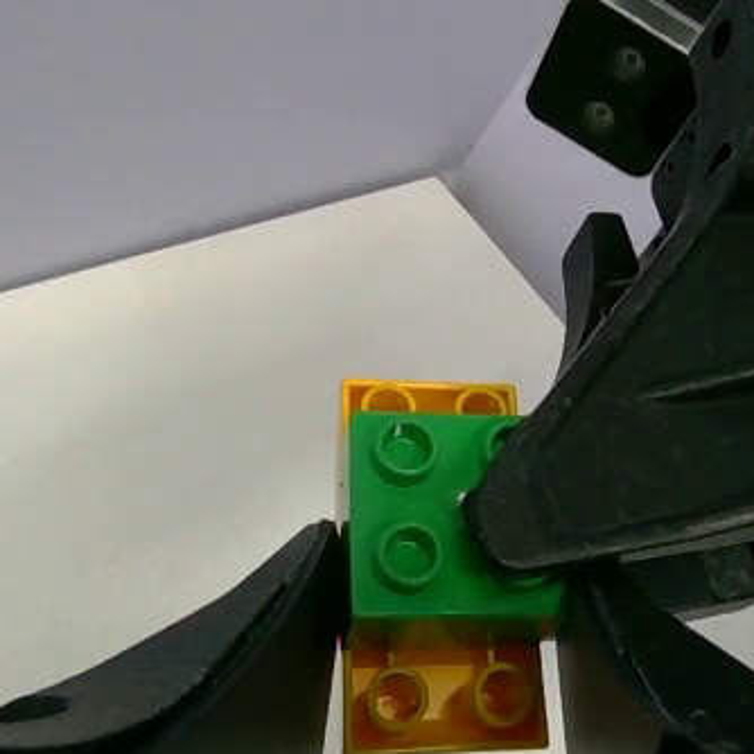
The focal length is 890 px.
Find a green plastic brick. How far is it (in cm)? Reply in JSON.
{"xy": [414, 466], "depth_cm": 13.0}
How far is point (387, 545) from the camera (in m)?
0.120
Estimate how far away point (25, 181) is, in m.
0.423
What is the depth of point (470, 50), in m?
0.619
